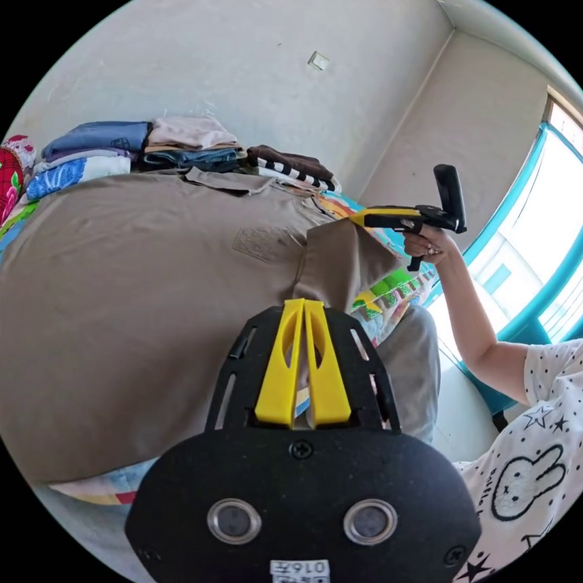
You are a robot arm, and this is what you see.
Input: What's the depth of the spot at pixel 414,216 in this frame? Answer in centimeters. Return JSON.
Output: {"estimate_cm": 23.2}
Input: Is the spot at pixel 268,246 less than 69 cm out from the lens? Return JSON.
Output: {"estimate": true}
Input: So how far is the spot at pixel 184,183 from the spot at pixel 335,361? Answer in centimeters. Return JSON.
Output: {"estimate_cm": 61.6}
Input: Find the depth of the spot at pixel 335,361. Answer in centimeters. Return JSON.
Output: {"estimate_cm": 7.8}
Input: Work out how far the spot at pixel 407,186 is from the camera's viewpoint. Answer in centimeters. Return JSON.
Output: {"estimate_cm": 142.9}
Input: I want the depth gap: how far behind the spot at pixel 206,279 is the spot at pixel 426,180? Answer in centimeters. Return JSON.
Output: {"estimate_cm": 103.0}
